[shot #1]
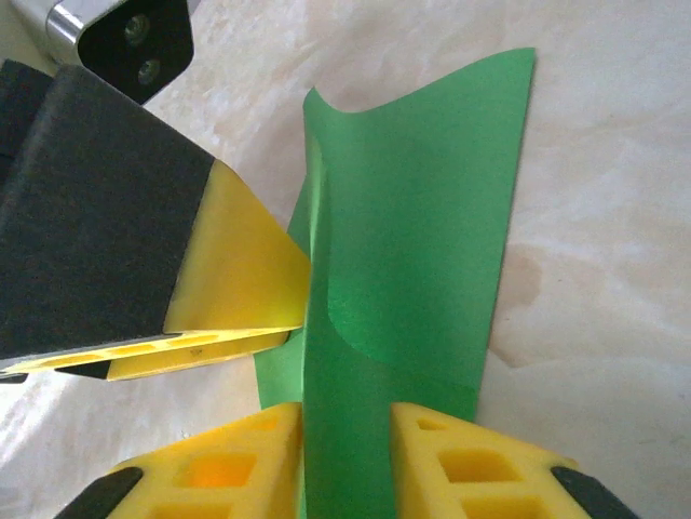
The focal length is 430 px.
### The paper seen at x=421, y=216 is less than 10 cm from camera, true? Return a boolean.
false

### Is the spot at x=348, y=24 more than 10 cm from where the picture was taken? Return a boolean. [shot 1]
true

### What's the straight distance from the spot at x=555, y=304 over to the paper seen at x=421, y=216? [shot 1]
4.8 cm

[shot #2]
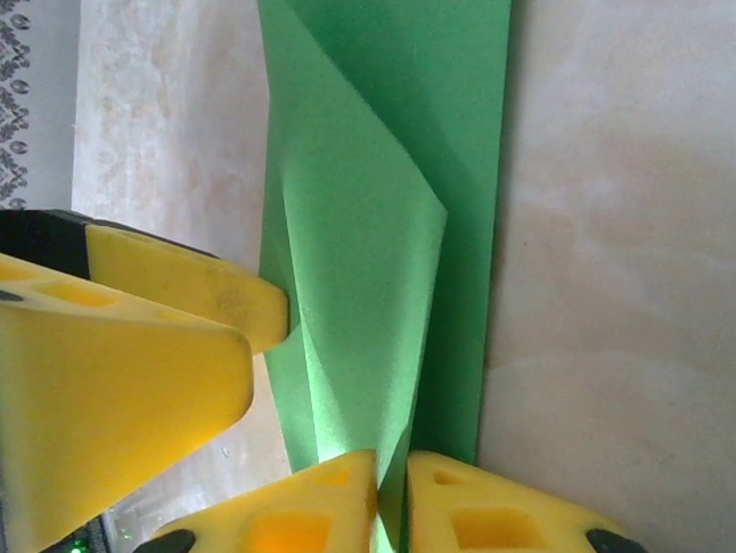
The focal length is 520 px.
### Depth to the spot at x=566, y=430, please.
7.8 cm

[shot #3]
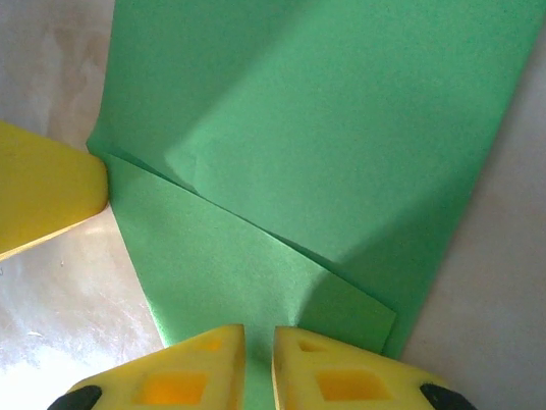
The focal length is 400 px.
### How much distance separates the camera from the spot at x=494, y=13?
6.3 cm

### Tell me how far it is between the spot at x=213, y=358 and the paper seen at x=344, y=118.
5.2 cm

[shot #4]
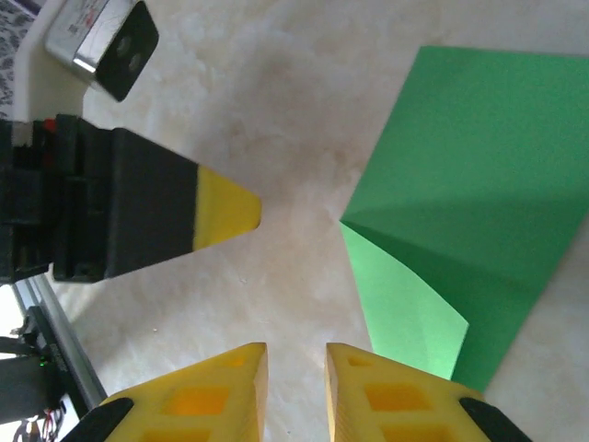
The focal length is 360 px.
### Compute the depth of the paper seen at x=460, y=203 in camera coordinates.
16.7 cm

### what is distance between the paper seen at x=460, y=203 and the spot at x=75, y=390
39.3 cm

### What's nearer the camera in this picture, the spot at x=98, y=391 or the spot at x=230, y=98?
the spot at x=230, y=98

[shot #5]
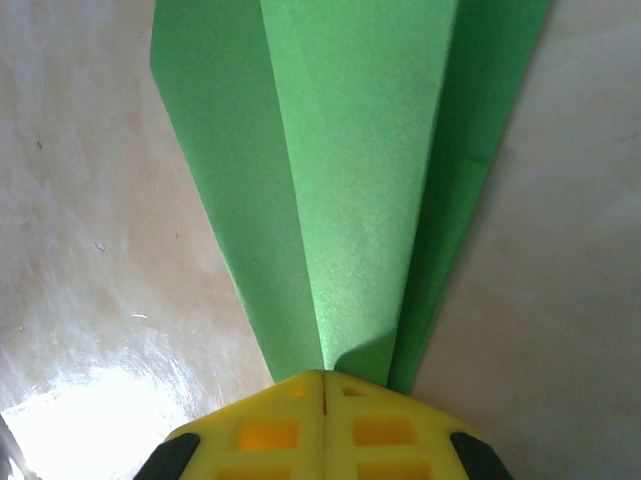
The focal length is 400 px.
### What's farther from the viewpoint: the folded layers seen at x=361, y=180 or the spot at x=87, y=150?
the spot at x=87, y=150

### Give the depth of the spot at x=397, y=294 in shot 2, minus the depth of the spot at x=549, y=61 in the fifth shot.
3.7 cm

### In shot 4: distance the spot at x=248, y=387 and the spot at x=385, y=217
13.7 cm

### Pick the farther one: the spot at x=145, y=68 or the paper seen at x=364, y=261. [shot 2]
the spot at x=145, y=68

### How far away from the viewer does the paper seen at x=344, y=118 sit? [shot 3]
7.8 cm

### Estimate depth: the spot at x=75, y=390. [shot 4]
35.7 cm

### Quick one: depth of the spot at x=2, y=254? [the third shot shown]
8.7 cm

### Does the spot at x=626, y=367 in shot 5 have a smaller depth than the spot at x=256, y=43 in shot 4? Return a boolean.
true

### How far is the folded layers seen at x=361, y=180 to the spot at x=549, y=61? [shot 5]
3.6 cm

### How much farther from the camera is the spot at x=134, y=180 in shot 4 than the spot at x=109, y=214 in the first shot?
6.5 cm

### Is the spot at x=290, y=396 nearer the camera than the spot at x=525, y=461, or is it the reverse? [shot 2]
the spot at x=525, y=461

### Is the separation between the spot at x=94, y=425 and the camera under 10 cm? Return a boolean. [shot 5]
false

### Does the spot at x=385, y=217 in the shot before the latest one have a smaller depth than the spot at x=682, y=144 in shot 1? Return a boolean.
false

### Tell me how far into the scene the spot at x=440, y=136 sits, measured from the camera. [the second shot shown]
9.5 cm

